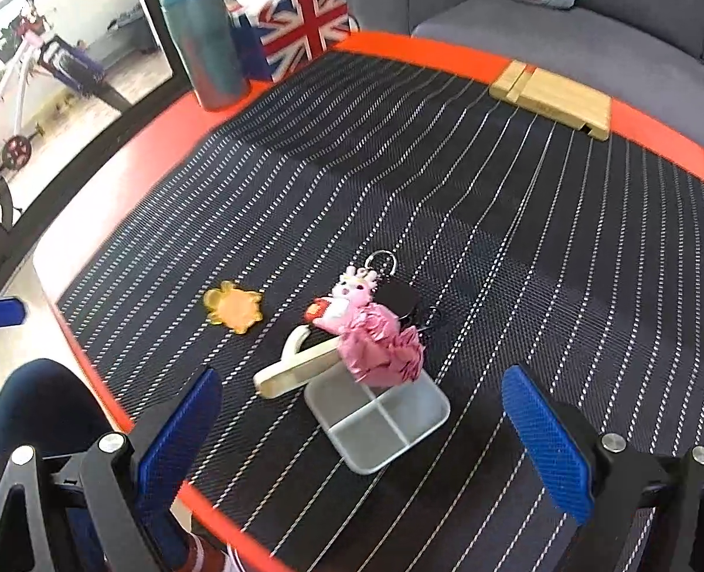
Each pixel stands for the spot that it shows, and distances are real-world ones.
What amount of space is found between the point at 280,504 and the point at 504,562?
0.12 metres

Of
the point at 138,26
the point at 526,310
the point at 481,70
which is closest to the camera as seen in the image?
the point at 526,310

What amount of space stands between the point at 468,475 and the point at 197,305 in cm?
19.6

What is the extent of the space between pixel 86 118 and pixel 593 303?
2389mm

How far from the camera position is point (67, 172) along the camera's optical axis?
1022 millimetres

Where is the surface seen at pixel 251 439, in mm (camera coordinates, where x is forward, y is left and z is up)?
(180, 55, -84)

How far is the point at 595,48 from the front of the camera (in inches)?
17.33

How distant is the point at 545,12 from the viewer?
54.2 centimetres

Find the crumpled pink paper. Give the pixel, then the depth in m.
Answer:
(383, 350), 0.155 m

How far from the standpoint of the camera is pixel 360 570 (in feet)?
0.45

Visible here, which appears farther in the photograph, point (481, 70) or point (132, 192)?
point (481, 70)

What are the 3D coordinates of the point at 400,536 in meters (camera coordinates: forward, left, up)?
(0.146, -0.023, -0.125)

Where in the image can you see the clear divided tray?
[389, 426]

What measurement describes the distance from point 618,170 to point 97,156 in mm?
1576

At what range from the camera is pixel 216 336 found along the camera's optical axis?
0.21 metres

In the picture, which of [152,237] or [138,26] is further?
[138,26]

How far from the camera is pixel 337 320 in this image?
197 millimetres

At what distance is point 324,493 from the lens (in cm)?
16.2

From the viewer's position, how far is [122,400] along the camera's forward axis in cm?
19.8
